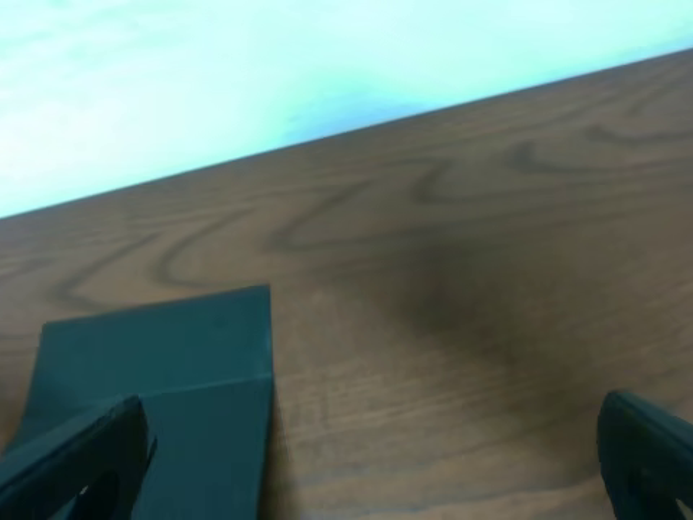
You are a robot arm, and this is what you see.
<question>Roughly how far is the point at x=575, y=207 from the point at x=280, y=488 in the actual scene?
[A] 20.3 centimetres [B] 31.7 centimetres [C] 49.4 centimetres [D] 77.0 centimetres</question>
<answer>B</answer>
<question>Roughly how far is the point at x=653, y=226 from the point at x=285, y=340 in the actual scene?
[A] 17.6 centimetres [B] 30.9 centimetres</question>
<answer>B</answer>
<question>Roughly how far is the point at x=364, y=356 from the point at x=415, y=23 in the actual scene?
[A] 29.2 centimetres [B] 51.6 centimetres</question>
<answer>A</answer>
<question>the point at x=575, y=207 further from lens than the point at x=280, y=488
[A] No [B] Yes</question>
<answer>B</answer>
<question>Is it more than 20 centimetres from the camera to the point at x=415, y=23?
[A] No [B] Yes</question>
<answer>B</answer>
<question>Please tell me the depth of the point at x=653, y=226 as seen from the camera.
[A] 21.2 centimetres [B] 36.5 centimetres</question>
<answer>B</answer>
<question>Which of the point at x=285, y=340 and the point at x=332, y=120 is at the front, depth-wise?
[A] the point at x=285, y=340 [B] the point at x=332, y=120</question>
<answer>A</answer>
